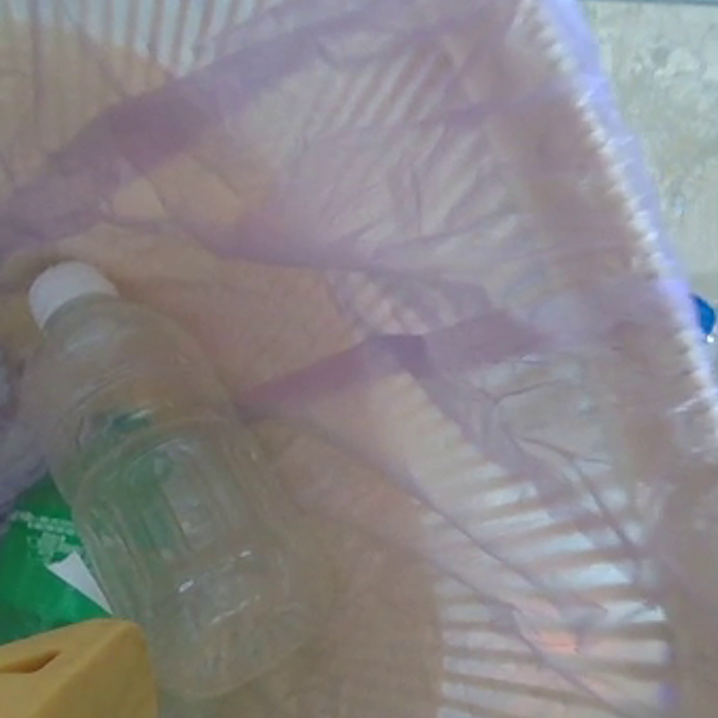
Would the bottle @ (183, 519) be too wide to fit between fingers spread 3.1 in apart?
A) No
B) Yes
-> A)
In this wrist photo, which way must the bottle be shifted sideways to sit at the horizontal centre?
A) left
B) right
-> B)
